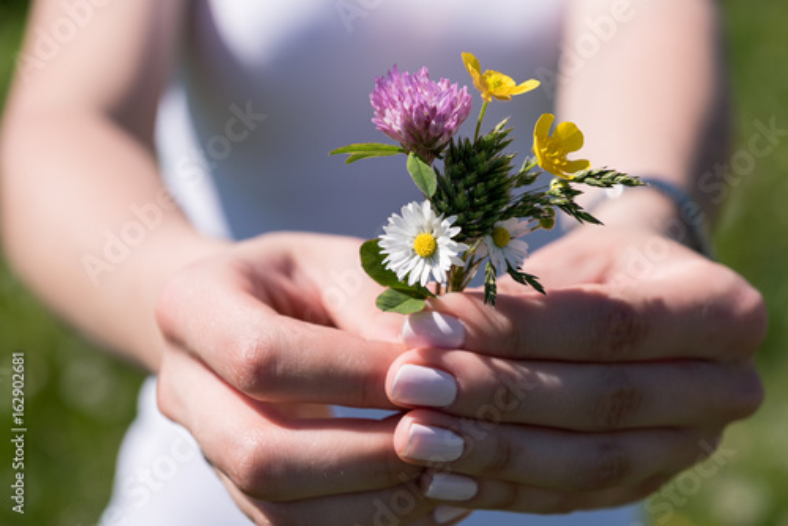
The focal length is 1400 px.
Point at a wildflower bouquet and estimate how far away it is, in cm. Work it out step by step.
Location: (467, 186)
Edge pixels: (404, 312), (524, 82)
Span in pixels = sqrt((524 - 404)**2 + (312 - 82)**2) = 259 px
Physical span ~ 5.7 cm
Distance = focal length * physical span / span in pixels = 1400 * 5.7 / 259 = 30.8 cm
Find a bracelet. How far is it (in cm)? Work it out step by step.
Location: (683, 208)
Edge pixels: (609, 188), (708, 235)
Span in pixels = sqrt((708 - 609)**2 + (235 - 188)**2) = 110 px
Physical span ~ 3.1 cm
Distance = focal length * physical span / span in pixels = 1400 * 3.1 / 110 = 39.5 cm
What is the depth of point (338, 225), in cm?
45.1
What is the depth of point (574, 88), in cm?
43.8
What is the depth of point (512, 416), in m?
0.337
